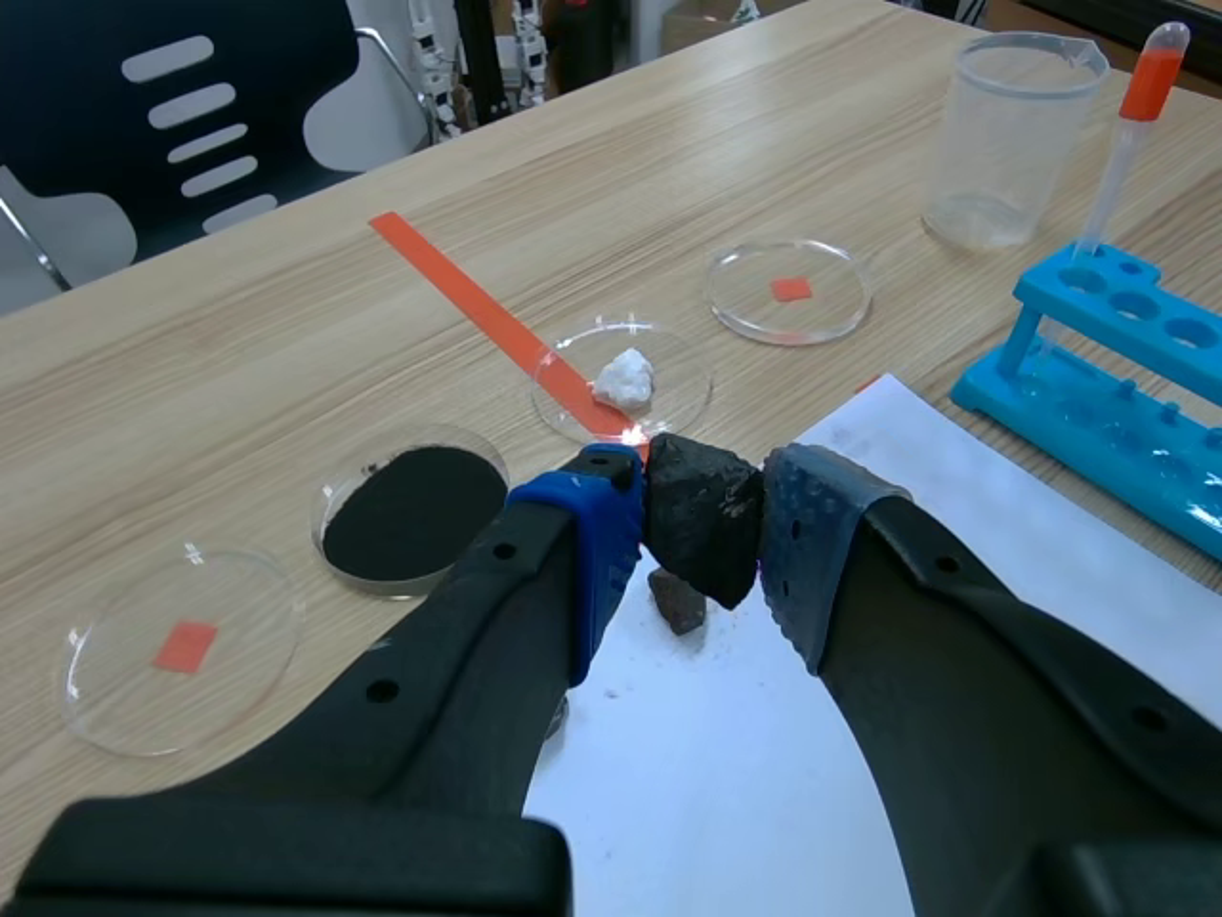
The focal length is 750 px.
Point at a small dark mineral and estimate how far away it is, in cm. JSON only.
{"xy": [701, 495], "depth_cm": 13.8}
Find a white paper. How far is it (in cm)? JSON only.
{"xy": [707, 784], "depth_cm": 25.0}
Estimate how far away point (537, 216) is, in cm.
48.4
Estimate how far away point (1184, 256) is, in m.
0.423
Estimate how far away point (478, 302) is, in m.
0.430
